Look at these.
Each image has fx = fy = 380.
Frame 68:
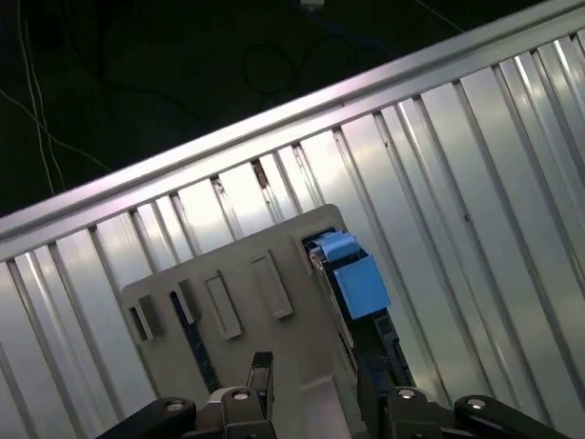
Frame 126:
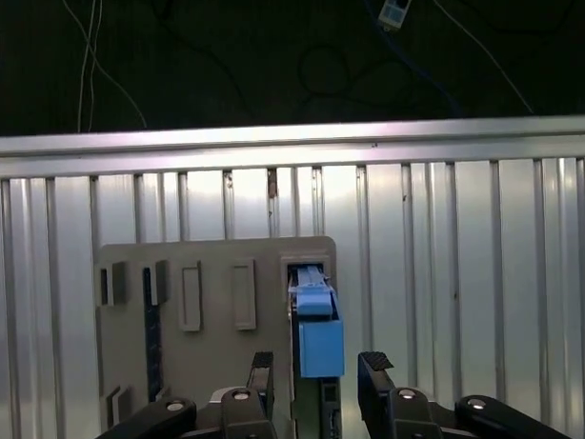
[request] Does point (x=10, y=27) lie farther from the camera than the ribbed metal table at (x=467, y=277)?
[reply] yes
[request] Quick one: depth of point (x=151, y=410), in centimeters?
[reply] 10.4
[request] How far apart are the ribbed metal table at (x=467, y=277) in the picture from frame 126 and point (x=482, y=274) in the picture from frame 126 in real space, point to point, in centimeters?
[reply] 1.4
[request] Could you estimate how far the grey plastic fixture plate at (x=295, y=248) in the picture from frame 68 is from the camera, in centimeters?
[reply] 33.4
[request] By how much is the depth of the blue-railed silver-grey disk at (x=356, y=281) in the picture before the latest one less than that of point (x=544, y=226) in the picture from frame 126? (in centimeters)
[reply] 15.3
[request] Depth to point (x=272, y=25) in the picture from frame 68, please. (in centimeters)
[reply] 116.3
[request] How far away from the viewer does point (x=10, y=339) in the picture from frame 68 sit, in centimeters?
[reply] 33.7
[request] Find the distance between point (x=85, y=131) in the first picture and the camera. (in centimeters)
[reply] 115.9
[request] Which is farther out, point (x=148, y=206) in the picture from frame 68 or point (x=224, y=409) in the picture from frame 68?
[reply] point (x=148, y=206) in the picture from frame 68
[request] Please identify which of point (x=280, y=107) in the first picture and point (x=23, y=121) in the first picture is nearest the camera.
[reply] point (x=280, y=107) in the first picture
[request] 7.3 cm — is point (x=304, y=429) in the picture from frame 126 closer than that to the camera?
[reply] no
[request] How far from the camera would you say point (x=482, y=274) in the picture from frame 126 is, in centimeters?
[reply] 33.7
